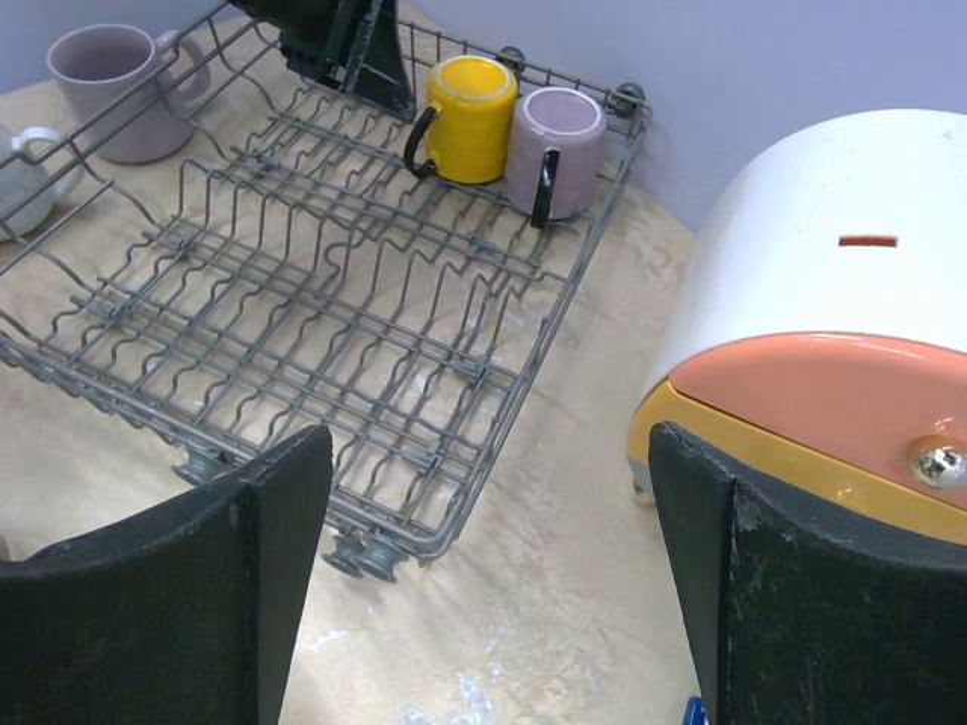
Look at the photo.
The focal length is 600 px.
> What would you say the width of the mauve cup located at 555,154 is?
~0.08 m
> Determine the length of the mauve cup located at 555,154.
~0.13 m
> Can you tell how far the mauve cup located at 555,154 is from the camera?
~0.50 m
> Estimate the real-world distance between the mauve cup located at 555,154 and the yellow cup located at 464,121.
~0.09 m
